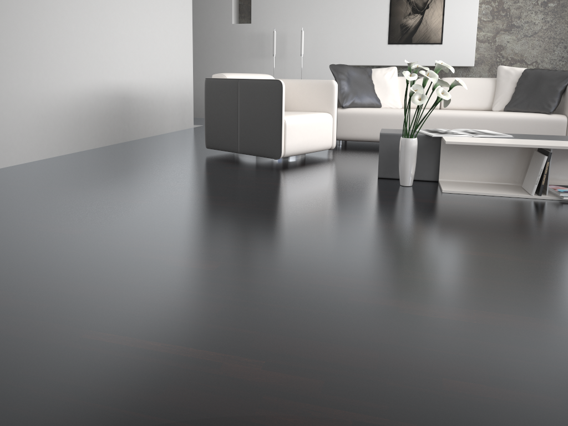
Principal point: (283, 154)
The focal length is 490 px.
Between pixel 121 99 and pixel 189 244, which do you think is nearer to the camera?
pixel 189 244

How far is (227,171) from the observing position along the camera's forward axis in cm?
353

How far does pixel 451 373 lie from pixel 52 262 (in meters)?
1.39

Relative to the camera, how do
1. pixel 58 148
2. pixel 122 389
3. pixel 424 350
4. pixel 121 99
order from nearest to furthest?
pixel 122 389
pixel 424 350
pixel 58 148
pixel 121 99

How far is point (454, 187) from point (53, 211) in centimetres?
229

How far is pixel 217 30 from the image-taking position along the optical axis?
766cm

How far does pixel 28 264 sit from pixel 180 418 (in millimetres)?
1051

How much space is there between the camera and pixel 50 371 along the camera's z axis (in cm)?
112

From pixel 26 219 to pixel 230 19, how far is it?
5.82 meters

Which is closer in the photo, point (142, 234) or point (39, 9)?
point (142, 234)

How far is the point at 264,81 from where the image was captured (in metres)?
3.76

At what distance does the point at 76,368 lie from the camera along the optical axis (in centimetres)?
113

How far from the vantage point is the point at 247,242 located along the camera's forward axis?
2015 mm

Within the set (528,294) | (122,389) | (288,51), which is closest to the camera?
(122,389)

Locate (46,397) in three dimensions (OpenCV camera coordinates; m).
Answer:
(-0.50, 0.51, 1.03)

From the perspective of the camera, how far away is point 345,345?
4.10ft

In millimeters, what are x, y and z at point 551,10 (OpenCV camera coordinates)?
(3645, -1955, 6651)

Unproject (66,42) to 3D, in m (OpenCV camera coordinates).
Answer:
(-1.81, -0.93, 4.06)

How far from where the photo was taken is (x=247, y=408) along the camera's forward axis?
39.7 inches

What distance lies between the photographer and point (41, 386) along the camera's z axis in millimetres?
1068

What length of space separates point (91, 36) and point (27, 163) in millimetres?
1330

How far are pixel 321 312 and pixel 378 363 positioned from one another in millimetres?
278

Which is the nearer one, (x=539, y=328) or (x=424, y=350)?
(x=424, y=350)
